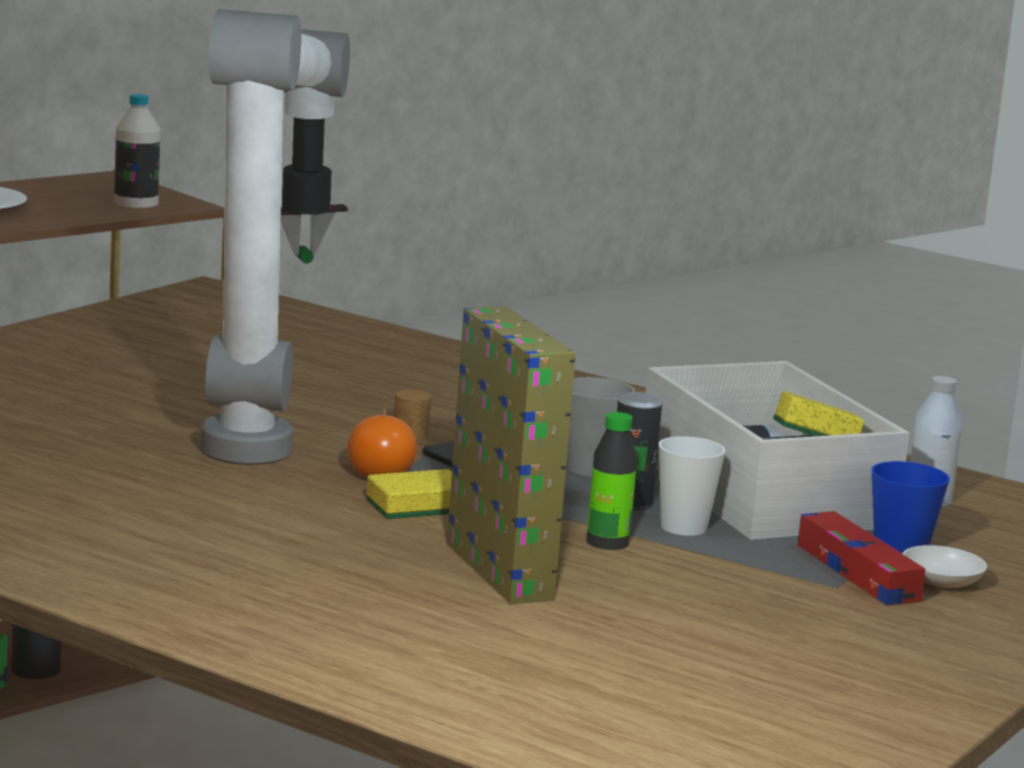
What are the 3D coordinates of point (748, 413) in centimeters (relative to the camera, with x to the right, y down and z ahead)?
(30.6, 3.8, 306.4)

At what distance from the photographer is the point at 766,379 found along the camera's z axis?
3059 mm

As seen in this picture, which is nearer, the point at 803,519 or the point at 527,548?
the point at 527,548

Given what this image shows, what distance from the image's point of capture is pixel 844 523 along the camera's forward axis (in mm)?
2723

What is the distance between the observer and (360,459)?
283.4 cm

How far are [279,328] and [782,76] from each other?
147.83 inches

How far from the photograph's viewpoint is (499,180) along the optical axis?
628.9 cm

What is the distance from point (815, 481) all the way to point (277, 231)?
0.70 meters

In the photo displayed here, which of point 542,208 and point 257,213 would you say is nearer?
point 257,213

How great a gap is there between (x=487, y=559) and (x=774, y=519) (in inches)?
15.37

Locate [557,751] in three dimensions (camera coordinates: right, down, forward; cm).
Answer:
(4.2, 33.8, 218.2)

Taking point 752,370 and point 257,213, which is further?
point 752,370

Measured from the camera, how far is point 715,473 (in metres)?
2.74

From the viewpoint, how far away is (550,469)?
2488 millimetres

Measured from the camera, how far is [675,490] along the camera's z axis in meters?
2.74

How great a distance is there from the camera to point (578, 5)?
248.81 inches

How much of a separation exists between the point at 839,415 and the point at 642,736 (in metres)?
0.71
